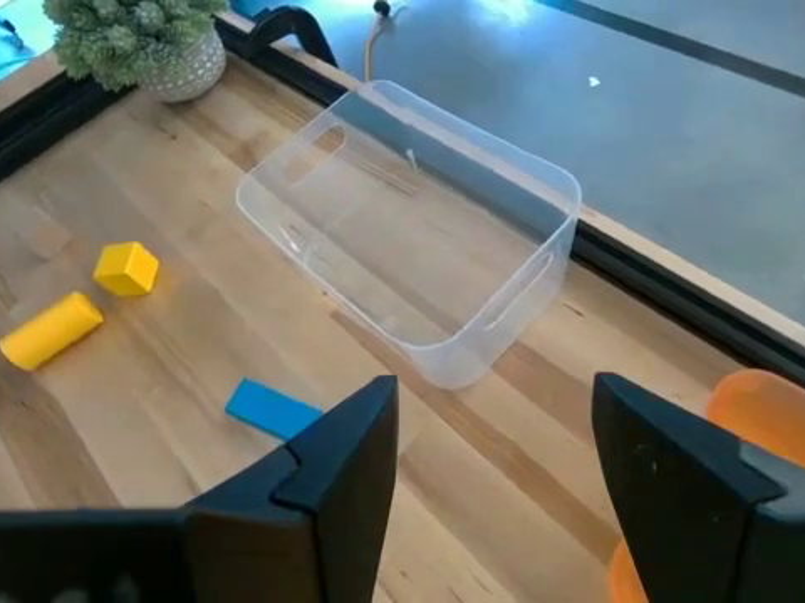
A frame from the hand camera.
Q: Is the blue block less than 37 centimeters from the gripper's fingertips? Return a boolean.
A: true
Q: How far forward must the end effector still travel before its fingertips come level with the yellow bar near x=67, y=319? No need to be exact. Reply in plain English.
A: Still 28 centimeters.
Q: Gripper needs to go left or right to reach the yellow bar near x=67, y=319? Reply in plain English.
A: Going by the photo, left.
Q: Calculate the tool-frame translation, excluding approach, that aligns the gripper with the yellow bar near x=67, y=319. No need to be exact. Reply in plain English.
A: Go 30 centimeters to the left and 10 centimeters down.
